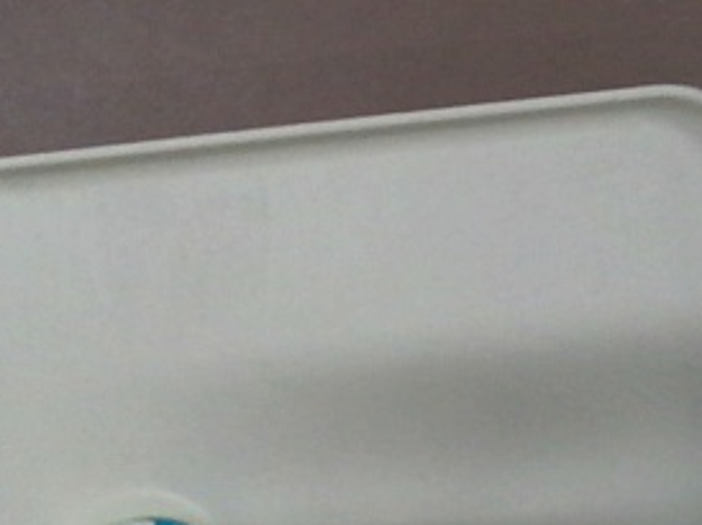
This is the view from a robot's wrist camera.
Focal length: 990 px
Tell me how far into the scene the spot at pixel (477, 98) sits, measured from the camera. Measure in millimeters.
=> ~293 mm
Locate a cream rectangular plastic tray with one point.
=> (462, 339)
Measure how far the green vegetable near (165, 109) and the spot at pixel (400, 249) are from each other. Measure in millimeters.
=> I can't spot any green vegetable.
